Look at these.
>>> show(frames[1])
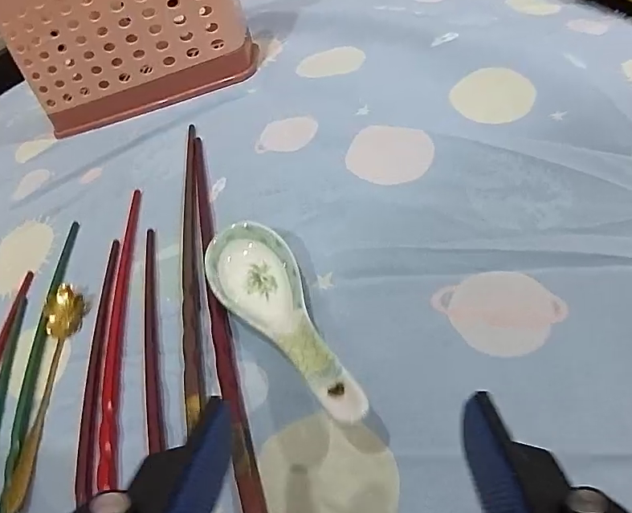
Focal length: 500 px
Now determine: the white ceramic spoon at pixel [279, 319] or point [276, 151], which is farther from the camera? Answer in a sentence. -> For the white ceramic spoon at pixel [279, 319] versus point [276, 151], the deeper object is point [276, 151].
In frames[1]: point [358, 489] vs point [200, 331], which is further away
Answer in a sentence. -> Between point [358, 489] and point [200, 331], the object deeper in the scene is point [200, 331].
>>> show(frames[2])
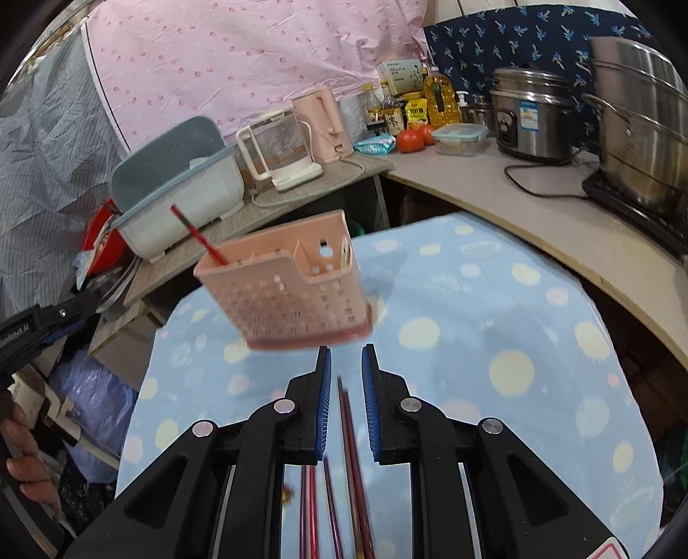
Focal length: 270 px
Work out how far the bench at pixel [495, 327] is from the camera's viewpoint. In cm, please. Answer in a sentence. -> In camera coordinates, the bench at pixel [495, 327] has a depth of 28.3 centimetres.
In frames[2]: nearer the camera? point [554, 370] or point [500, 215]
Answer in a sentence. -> Of point [554, 370] and point [500, 215], the lower depth value goes to point [554, 370].
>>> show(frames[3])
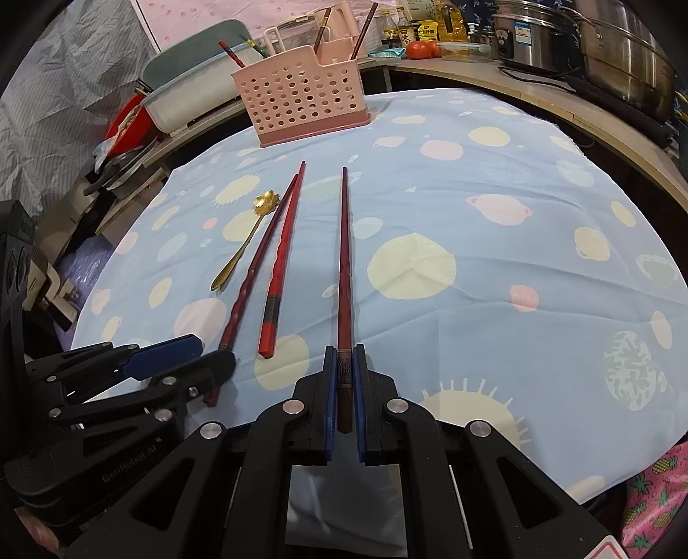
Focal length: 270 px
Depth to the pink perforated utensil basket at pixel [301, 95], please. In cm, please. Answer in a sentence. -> In camera coordinates, the pink perforated utensil basket at pixel [301, 95] has a depth of 30.9 centimetres.
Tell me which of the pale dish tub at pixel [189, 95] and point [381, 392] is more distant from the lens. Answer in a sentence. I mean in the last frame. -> Looking at the pale dish tub at pixel [189, 95] and point [381, 392], the one further back is the pale dish tub at pixel [189, 95].
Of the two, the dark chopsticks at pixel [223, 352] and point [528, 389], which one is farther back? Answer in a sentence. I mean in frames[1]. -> Between the dark chopsticks at pixel [223, 352] and point [528, 389], the more distant from the lens is the dark chopsticks at pixel [223, 352].
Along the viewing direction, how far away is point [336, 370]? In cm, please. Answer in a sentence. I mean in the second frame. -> From the lens, point [336, 370] is about 31.0 centimetres away.
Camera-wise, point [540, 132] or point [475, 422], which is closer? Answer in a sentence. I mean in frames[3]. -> Of point [540, 132] and point [475, 422], the shallower in depth is point [475, 422].
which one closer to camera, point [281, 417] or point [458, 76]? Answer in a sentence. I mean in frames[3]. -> Point [281, 417] and point [458, 76] differ in depth, and the closer of them is point [281, 417].
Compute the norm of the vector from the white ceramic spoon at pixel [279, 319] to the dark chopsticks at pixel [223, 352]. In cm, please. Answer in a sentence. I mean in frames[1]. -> A straight line from the white ceramic spoon at pixel [279, 319] to the dark chopsticks at pixel [223, 352] would be 2.7 centimetres long.
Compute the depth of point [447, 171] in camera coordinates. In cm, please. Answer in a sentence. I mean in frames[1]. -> The range from the camera to point [447, 171] is 24.3 centimetres.
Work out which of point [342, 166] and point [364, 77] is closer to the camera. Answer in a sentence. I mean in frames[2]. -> In the comparison between point [342, 166] and point [364, 77], the closer to the camera is point [342, 166].
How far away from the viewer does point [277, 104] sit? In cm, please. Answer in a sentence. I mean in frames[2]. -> The camera is separated from point [277, 104] by 75.6 centimetres.
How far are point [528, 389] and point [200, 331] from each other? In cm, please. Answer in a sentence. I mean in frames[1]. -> The distance of point [528, 389] from point [200, 331] is about 13.8 centimetres.
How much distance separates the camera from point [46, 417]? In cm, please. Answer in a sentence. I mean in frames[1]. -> The z-distance from the camera to point [46, 417] is 20.3 centimetres.
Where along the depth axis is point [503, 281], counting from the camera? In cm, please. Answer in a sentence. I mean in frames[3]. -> From the lens, point [503, 281] is about 13.7 centimetres away.
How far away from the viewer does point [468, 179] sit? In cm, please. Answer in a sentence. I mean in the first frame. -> Point [468, 179] is at a depth of 23.6 centimetres.
